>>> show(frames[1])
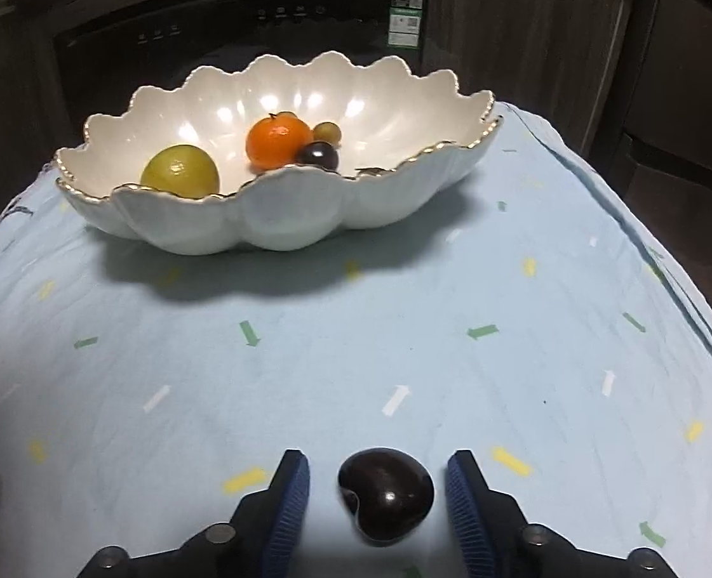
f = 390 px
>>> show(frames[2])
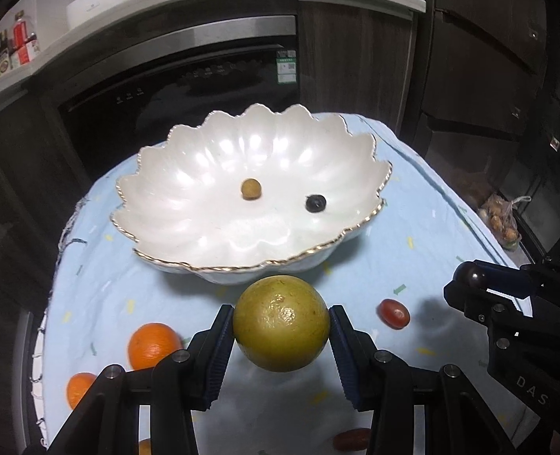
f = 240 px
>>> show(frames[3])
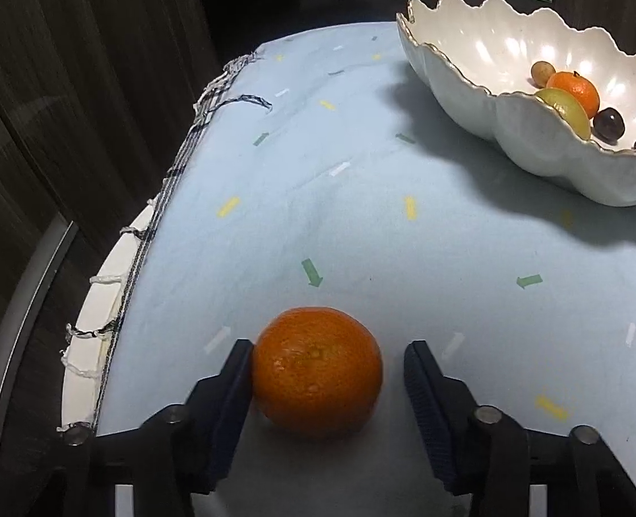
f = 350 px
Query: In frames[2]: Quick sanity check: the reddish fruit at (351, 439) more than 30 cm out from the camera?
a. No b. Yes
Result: a. No
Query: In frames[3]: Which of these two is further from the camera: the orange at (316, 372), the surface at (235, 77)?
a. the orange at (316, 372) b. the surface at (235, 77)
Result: b. the surface at (235, 77)
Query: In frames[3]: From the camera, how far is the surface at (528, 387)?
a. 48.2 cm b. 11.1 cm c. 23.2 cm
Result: b. 11.1 cm
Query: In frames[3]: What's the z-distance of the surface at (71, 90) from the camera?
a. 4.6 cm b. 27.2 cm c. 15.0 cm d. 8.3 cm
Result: b. 27.2 cm
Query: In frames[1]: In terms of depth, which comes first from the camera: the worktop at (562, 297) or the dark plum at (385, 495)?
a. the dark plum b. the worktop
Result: a. the dark plum
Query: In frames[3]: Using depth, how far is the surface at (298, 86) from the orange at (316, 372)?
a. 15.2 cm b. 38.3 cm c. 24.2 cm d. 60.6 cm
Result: c. 24.2 cm
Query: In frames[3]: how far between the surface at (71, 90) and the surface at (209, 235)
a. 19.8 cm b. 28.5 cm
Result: b. 28.5 cm
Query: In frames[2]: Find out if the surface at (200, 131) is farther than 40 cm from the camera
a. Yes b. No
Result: b. No
